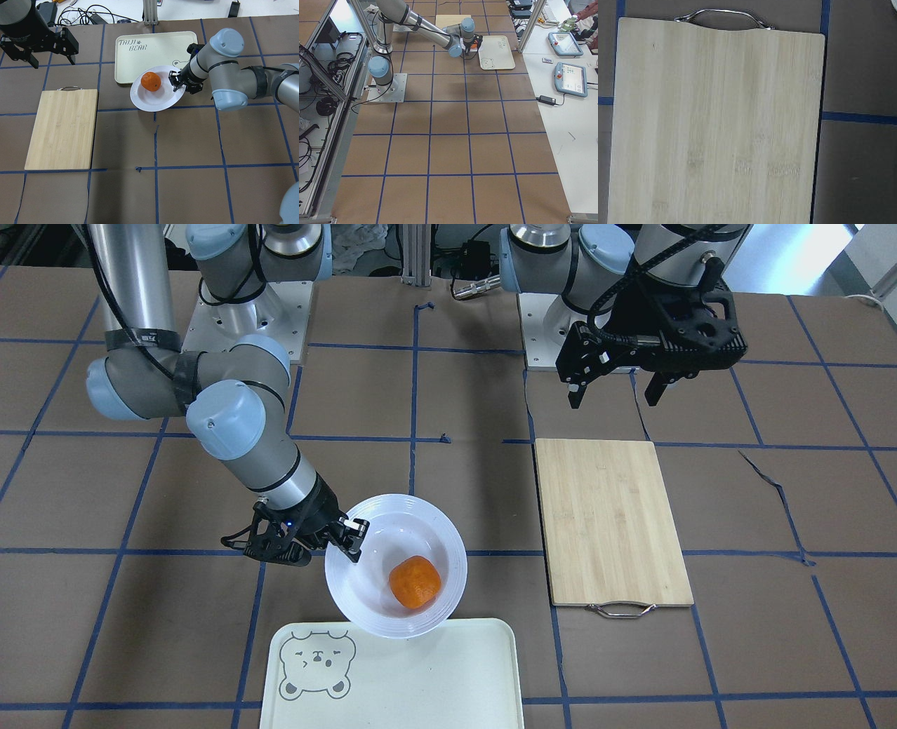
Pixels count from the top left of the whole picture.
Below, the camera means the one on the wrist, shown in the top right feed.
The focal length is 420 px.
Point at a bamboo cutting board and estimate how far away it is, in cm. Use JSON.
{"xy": [713, 169], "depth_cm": 50.3}
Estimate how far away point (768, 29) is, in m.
0.49
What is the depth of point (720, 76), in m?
0.50
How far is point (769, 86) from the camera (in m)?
0.50
